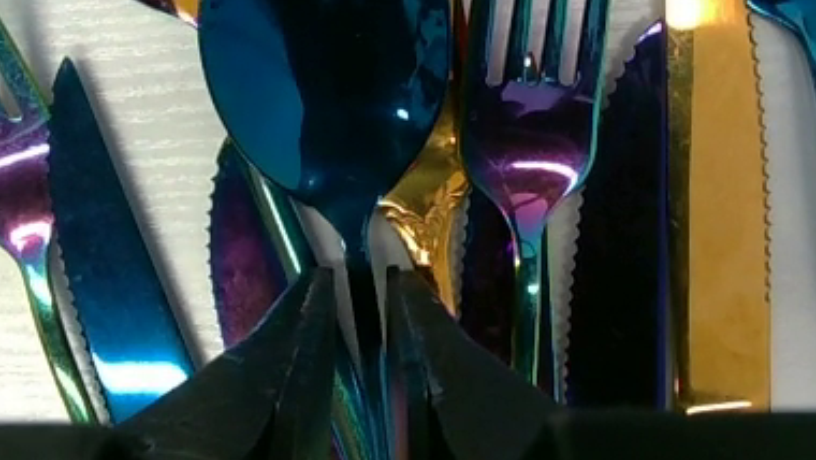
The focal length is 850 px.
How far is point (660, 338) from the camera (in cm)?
15.1
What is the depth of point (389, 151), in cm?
12.9
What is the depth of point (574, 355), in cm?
15.4
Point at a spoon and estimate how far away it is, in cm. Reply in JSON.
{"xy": [325, 33], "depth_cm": 12.4}
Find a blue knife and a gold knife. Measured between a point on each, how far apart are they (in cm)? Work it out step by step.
Blue knife: at (134, 334), depth ~ 15.3 cm
Gold knife: at (716, 149), depth ~ 14.5 cm
Difference across the image ~ 10.7 cm
Depth difference = 15.3 - 14.5 = 0.8 cm
Distance = sqrt(difference across the image**2 + depth difference**2) = sqrt(10.7**2 + 0.8**2) = 10.7 cm
